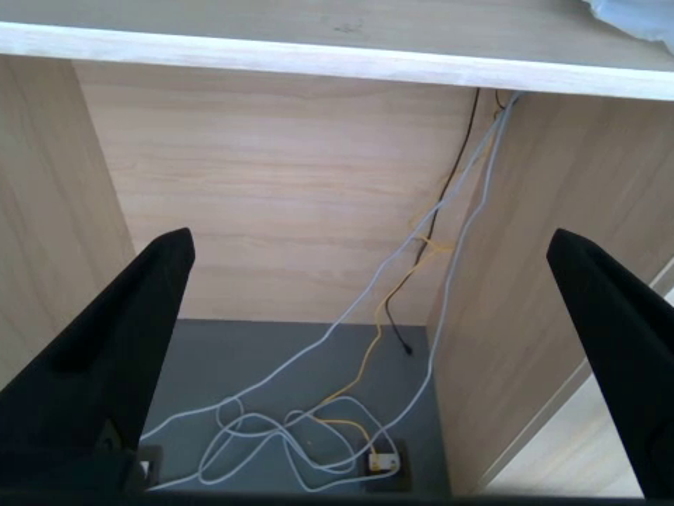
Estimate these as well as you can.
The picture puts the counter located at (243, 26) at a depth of 26.4 centimetres.
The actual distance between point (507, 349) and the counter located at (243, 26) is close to 59.9 centimetres.
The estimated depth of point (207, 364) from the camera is 105.5 centimetres.
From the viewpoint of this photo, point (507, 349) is 69.7 centimetres away.
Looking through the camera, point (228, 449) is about 94.2 centimetres away.
